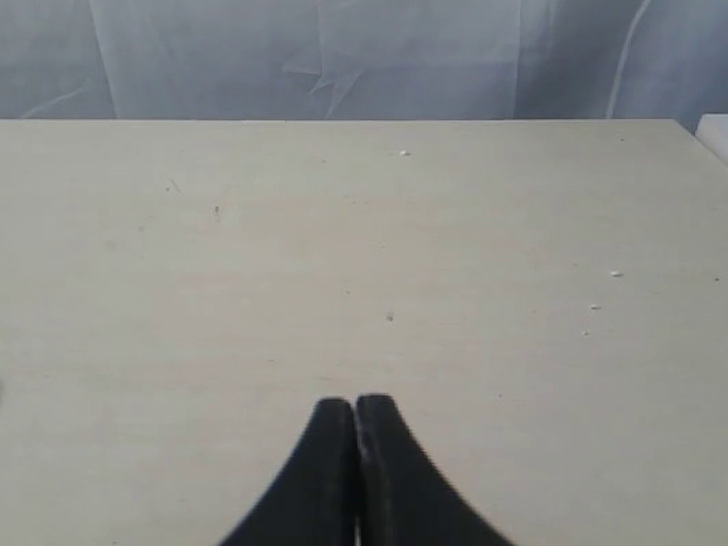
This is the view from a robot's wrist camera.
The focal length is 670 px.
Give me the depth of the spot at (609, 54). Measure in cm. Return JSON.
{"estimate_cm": 78.6}

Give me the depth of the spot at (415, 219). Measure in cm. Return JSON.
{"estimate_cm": 52.6}

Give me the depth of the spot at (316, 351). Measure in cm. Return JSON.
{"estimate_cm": 39.6}

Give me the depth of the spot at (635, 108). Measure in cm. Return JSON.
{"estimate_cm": 82.7}

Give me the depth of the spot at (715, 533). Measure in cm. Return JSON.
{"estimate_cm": 30.8}

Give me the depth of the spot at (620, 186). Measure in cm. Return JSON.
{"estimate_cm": 58.3}

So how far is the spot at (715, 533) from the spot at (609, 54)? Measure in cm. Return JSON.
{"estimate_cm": 61.6}

